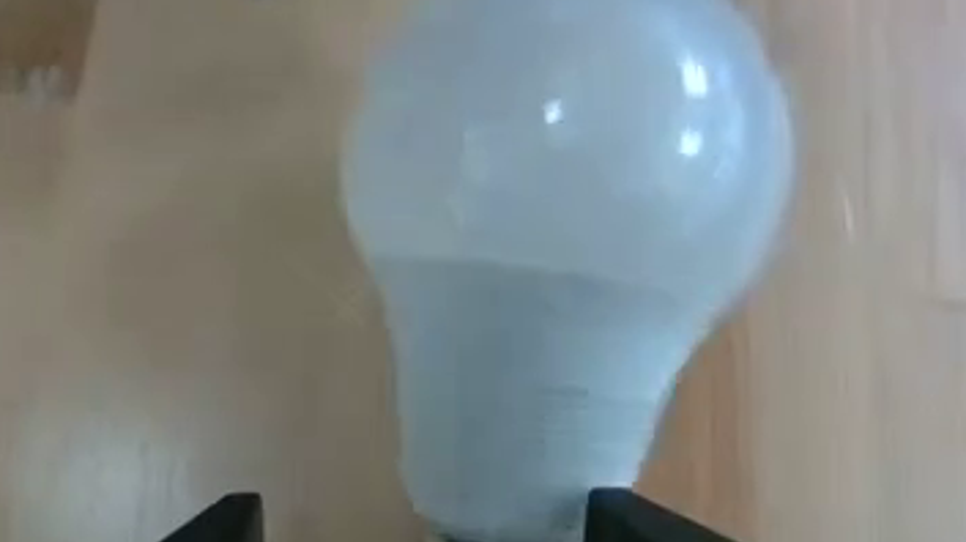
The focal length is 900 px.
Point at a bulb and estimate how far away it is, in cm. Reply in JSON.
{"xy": [573, 151], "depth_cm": 10.3}
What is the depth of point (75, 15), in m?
0.158
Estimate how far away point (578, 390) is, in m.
0.106
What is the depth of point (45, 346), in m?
0.145
